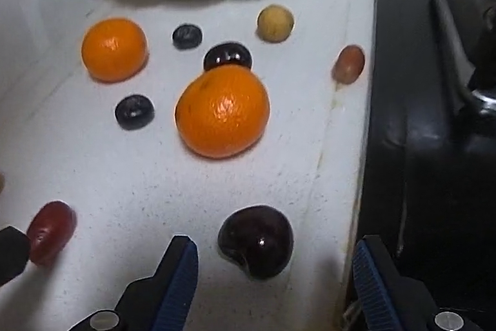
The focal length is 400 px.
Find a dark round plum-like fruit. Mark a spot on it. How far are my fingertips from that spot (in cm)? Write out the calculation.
Where the fingertips would meet: at (277, 247), depth: about 12.9 cm
Dark round plum-like fruit: at (257, 239), depth: about 14.5 cm
Forward = object depth - fingertip depth = 14.5 - 12.9 = 1.6 cm
Right of the fingertips: about -0.8 cm
Down from the fingertips: about 0.1 cm
Straight-line distance = sqrt(forward^2 + right^2 + down^2) = sqrt(1.6^2 + (-0.8)^2 + 0.1^2) = 1.8 cm
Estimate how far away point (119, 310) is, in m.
0.08
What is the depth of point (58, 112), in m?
0.23
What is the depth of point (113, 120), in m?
0.23
